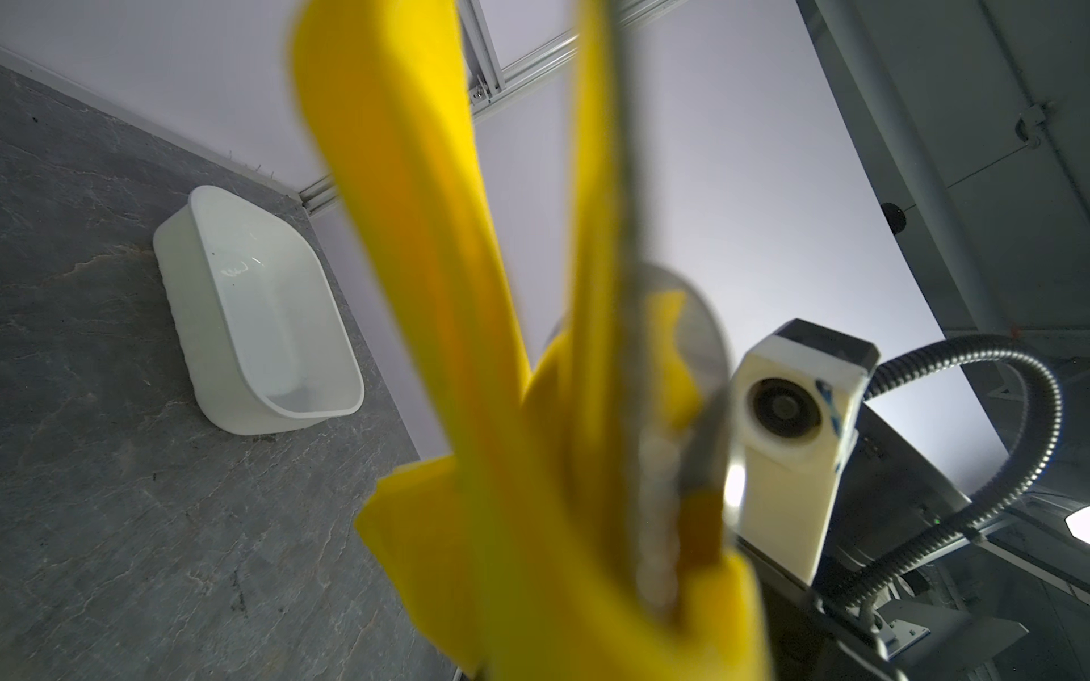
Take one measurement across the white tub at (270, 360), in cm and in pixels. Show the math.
Real size ≈ 16.5 cm
Edges: (176, 329), (328, 284)
Size in the image = √((328 − 176)² + (329 − 284)²) = 159 px
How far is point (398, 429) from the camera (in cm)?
63.4
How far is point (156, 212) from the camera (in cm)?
38.9
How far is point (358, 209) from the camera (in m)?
0.07
